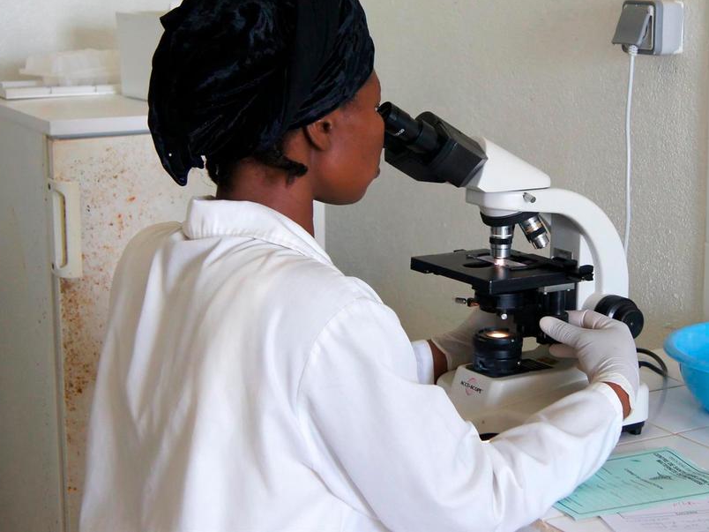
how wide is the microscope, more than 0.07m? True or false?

True

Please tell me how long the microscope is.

0.41m

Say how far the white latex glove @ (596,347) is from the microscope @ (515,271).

0.13m

